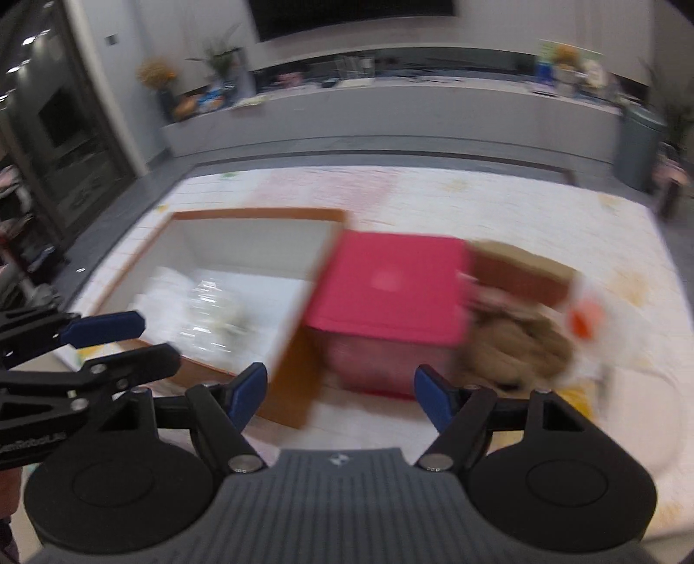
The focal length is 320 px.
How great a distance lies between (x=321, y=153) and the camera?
160.9cm

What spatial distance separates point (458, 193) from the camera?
51.1cm

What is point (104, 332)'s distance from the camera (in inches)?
6.02

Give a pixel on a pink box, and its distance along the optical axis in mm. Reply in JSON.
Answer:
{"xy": [390, 282], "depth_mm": 258}

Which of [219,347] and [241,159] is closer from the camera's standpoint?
[219,347]

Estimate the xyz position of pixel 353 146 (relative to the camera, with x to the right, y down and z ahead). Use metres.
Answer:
(0.052, -0.769, 1.595)

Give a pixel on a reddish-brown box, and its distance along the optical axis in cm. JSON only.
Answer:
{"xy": [520, 277], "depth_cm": 26.9}

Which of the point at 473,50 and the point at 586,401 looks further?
the point at 473,50

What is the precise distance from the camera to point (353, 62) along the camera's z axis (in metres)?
1.49

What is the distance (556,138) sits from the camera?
122.4cm

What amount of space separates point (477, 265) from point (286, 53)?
1.97 metres

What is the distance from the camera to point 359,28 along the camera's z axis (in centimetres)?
133.5

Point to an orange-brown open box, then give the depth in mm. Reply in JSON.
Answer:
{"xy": [243, 213], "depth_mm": 391}

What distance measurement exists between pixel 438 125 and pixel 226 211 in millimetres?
1447

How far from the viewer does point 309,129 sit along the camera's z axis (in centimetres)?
172.1

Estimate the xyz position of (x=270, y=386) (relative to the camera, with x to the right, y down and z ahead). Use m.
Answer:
(-0.056, 0.071, 0.235)

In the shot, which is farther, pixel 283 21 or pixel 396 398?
pixel 283 21

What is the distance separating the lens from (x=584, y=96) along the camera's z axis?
1058 mm

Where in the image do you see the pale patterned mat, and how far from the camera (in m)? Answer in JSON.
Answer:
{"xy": [498, 203], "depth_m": 0.475}

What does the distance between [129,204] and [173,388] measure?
205.5 centimetres

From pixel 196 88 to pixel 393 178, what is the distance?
220.3 centimetres
